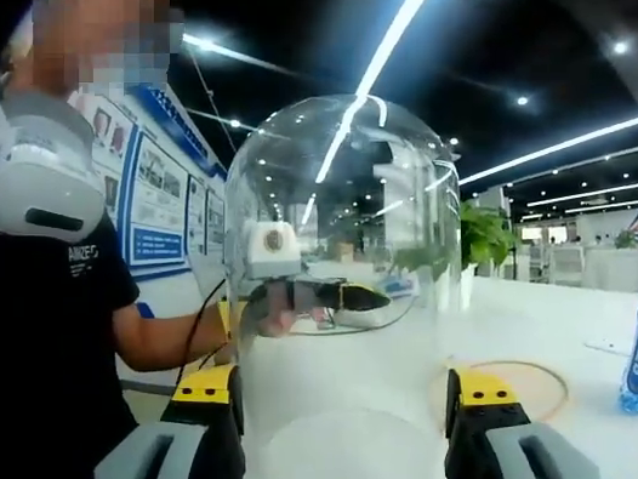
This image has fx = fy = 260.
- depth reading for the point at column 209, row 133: 3.45 m
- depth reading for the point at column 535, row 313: 0.46 m
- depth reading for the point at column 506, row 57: 1.58 m
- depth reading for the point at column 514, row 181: 3.96 m
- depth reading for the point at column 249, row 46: 1.98 m
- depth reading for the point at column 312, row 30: 1.80 m
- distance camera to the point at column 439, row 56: 1.91 m
